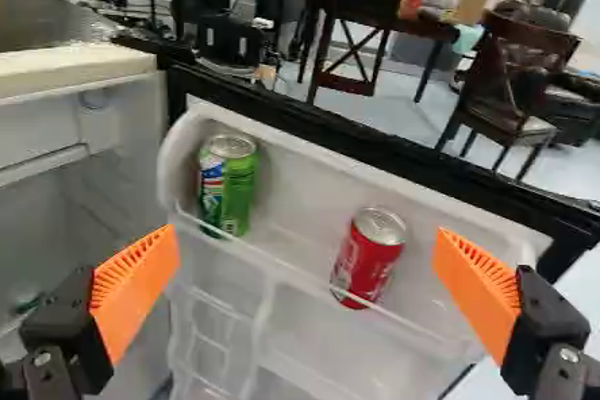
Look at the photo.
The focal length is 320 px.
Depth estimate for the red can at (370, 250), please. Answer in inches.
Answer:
12 inches
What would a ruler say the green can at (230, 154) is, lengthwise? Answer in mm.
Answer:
112 millimeters
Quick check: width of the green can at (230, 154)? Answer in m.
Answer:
0.06 meters
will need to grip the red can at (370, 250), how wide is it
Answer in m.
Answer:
0.05 meters
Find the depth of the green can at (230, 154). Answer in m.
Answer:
0.33 meters
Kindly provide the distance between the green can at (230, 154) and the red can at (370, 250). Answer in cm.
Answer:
17 centimeters
